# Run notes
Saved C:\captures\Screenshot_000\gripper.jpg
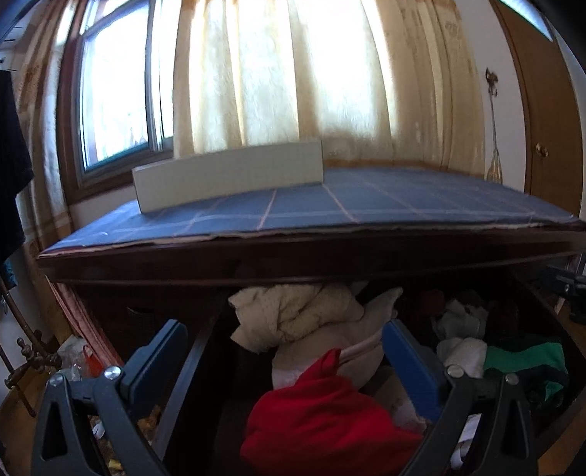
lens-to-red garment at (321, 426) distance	109 mm
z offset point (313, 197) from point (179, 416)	226 mm
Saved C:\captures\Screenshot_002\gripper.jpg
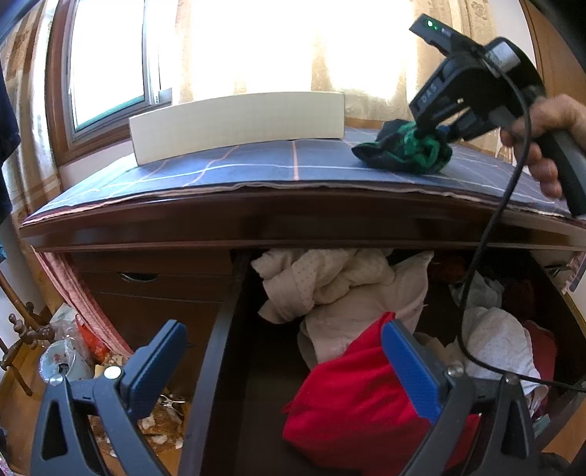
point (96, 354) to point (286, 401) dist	986 mm
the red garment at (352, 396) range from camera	110 mm
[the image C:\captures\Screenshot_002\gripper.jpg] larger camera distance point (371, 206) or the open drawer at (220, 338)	point (371, 206)
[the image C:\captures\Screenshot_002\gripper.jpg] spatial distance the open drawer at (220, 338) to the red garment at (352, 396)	92 mm
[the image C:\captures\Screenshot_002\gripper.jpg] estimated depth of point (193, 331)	331 mm
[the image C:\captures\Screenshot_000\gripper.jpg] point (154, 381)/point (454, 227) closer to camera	point (154, 381)
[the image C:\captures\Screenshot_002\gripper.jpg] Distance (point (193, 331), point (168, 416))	505 mm
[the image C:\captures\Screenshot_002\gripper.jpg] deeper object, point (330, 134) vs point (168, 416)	point (168, 416)
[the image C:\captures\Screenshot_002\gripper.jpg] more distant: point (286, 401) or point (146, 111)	point (146, 111)
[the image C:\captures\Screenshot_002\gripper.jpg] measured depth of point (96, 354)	624 mm
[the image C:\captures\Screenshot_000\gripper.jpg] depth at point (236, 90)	637 mm
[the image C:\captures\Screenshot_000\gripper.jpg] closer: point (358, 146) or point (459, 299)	point (459, 299)
